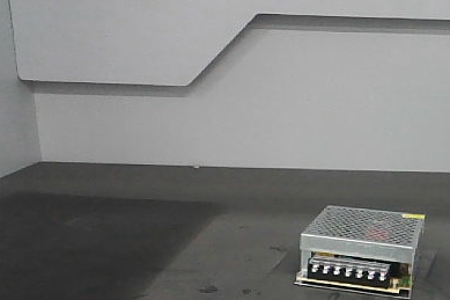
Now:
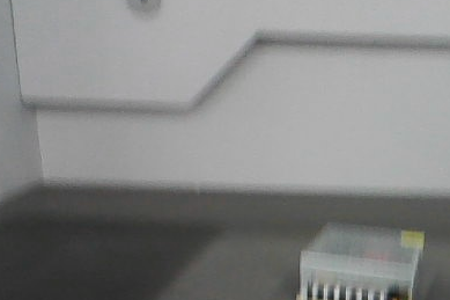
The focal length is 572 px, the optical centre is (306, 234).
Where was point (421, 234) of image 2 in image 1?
[422, 217]
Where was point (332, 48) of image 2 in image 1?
[332, 24]
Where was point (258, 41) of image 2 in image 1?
[257, 15]
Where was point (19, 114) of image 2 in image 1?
[17, 95]
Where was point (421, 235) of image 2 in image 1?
[422, 218]
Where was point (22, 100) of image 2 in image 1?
[20, 81]
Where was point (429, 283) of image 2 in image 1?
[430, 259]
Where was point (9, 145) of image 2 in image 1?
[6, 123]
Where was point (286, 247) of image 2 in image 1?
[285, 223]
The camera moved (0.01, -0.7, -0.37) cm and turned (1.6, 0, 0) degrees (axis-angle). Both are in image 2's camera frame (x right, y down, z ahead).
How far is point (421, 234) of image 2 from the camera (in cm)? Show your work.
Match in image 1: (422, 217)
Lens distortion: small
With the camera's turn undone = (422, 217) rotated by (-1.6, 0, 0) degrees = (422, 233)
Parallax in x = 422 - 421 = 1 px, too small to triangulate
Depth by eye ≈ 72.3 cm
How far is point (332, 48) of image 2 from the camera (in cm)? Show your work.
Match in image 1: (332, 24)
Lens distortion: small
With the camera's turn undone = (332, 24) rotated by (-1.6, 0, 0) degrees = (332, 42)
Parallax in y = 42 - 48 = -6 px, too small to triangulate
Depth by eye ≈ 90.9 cm
